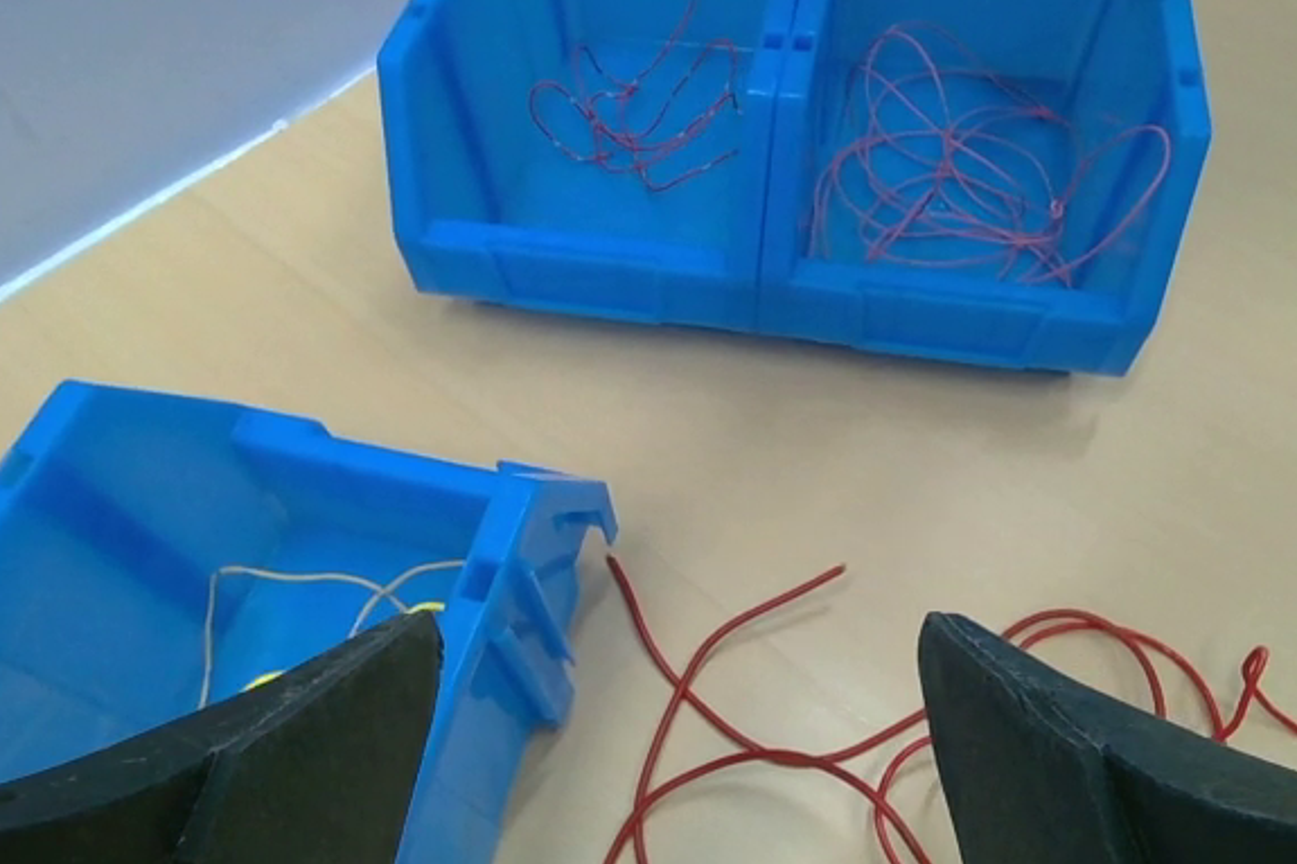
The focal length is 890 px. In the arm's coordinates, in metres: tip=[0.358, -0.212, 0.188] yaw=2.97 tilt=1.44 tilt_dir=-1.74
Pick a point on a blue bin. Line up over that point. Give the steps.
Blue bin: pixel (1038, 37)
Spot straight below the gripper: (720, 847)
Offset right in the image: about 0.171 m
Offset up in the image: about 0.391 m
Image right, in the arm's axes = (cos(yaw), sin(yaw)) = (cos(2.97), sin(2.97)) = (-0.985, 0.171)
Image up, in the arm's axes = (-sin(yaw), cos(yaw)) = (-0.171, -0.985)
Move = offset right * image right + offset up * image up = 0.171 * (-0.985, 0.171) + 0.391 * (-0.171, -0.985) = (-0.235, -0.356) m
Goal = tip + move = (0.358, -0.212) + (-0.235, -0.356) = (0.123, -0.568) m
Distance to move = sqrt((-0.235)^2 + (-0.356)^2) = 0.427 m
Lined up to begin with (within 0.02 m)? 0.427 >= 0.02, so no
